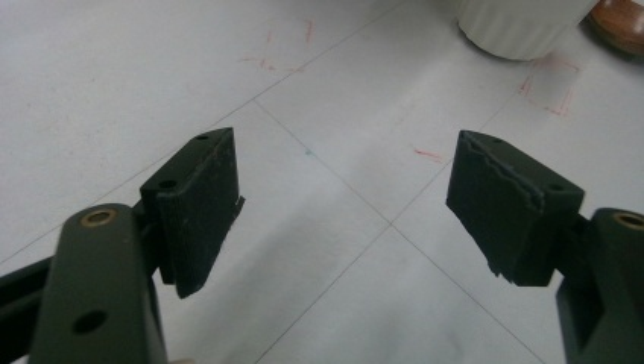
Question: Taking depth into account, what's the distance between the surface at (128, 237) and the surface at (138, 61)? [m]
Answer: 0.147

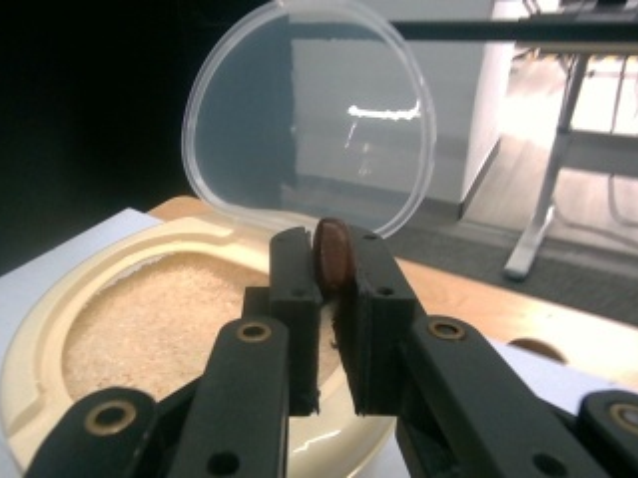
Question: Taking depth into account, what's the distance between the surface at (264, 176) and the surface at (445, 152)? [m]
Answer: 1.533

